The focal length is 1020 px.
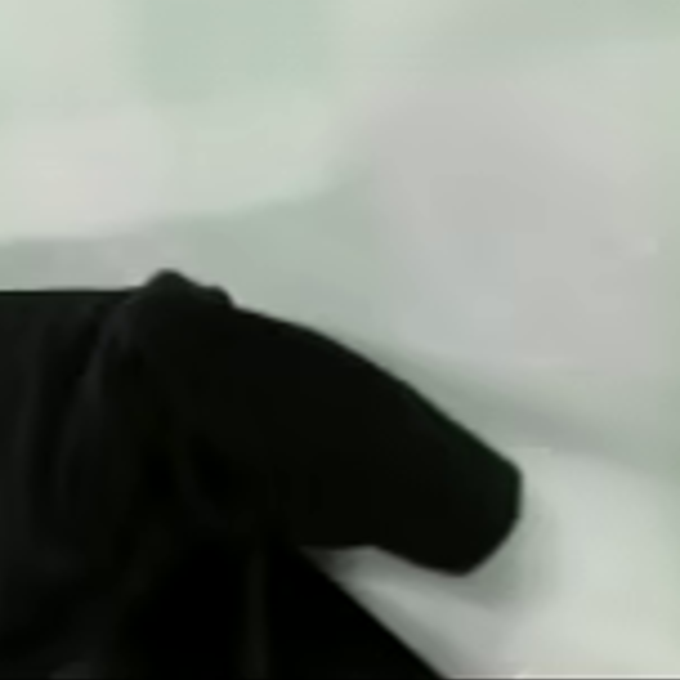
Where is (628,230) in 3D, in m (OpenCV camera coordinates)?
(0.038, -0.014, 0.141)

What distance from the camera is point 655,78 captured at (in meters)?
0.132

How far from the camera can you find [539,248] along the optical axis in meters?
0.149

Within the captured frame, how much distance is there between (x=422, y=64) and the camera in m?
0.148

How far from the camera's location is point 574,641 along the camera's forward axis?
17.1 cm

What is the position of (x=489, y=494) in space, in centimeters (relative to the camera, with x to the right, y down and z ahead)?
(2.3, 2.4, 16.1)

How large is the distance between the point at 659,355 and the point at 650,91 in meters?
0.035

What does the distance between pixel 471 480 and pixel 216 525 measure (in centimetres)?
4.1

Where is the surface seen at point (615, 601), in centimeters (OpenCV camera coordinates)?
(4.2, 4.1, 16.3)

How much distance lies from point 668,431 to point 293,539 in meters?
0.059

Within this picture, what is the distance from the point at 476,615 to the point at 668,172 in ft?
0.275

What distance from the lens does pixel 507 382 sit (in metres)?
0.159

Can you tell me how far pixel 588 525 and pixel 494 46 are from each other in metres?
0.072

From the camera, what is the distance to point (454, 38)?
0.144 metres

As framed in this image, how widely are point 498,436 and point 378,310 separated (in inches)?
1.08

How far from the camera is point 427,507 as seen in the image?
0.526 feet

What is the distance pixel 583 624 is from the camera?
16.8 centimetres

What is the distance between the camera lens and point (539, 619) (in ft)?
0.567
